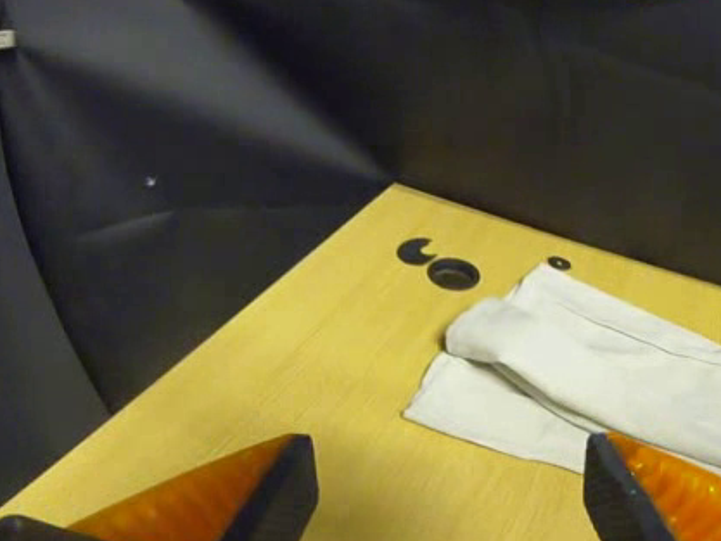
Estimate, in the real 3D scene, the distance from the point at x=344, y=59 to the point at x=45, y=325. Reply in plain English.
The actual distance between the point at x=344, y=59 and the point at x=45, y=325 is close to 0.552 m.
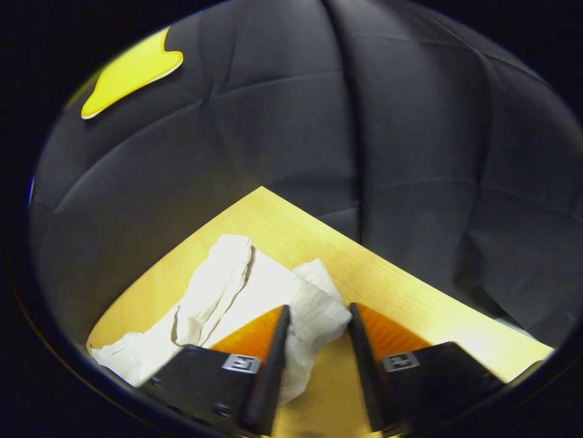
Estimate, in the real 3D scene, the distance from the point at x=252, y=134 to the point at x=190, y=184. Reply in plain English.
The actual distance between the point at x=252, y=134 and the point at x=190, y=184 is close to 0.142 m.
